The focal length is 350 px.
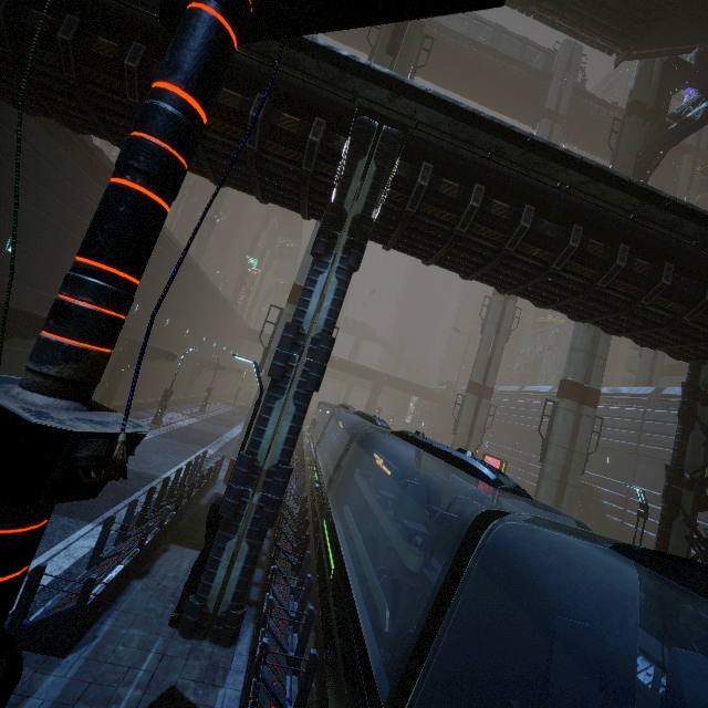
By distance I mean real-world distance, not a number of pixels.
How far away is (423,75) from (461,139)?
39458 mm

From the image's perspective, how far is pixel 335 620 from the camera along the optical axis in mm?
7199

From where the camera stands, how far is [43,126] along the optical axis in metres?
14.8

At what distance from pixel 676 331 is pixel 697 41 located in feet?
78.1

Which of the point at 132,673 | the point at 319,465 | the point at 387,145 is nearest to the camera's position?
the point at 132,673

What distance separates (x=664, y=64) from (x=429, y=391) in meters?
49.8

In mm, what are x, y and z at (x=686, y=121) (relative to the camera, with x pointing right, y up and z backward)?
(17461, 12231, -18594)

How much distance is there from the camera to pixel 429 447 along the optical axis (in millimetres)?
8141

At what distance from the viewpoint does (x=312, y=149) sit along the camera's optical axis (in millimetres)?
7969

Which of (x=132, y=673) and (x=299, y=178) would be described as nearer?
(x=132, y=673)

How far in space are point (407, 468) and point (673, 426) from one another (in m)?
25.8

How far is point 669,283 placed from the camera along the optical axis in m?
8.92

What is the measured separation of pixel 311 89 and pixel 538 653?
1039 centimetres

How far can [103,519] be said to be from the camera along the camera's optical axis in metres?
10.4

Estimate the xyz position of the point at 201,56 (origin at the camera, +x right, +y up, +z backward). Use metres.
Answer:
(-0.74, 1.44, -1.72)

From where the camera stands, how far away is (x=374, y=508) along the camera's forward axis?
788cm

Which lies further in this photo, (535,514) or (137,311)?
(137,311)

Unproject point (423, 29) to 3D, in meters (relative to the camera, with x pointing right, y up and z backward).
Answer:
(3.96, 18.60, -20.28)

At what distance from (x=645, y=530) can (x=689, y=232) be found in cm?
2579

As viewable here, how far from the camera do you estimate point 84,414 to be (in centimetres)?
153

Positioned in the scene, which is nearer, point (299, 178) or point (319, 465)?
point (299, 178)

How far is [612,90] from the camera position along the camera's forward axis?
71.8 meters

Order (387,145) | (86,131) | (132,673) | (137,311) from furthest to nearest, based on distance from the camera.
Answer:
(137,311) > (86,131) > (387,145) > (132,673)
